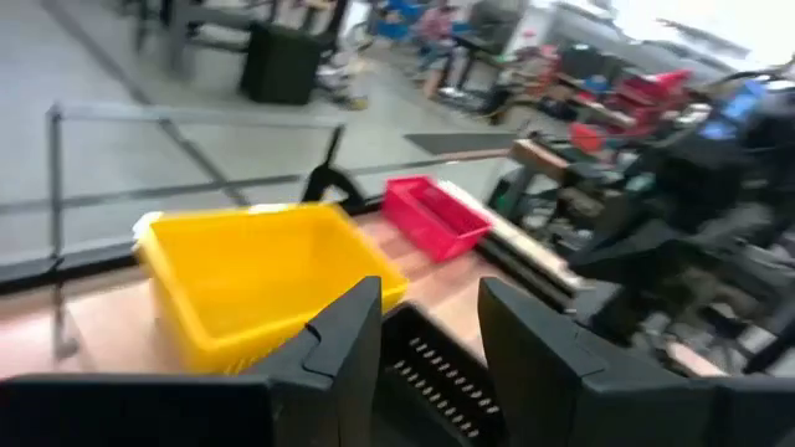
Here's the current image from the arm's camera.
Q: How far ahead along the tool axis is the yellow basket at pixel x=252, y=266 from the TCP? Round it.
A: approximately 19 centimeters
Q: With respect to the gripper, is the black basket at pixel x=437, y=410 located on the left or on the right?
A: right
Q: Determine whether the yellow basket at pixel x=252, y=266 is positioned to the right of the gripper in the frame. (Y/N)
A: N
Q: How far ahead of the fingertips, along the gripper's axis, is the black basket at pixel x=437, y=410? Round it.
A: approximately 14 centimeters
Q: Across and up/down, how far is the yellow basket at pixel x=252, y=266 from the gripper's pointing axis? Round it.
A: left by 13 centimeters; down by 8 centimeters
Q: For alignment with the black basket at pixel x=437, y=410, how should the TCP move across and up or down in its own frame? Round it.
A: right by 2 centimeters; down by 18 centimeters
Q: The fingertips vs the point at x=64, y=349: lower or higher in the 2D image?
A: higher
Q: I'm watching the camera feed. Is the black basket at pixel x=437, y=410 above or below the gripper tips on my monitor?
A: below
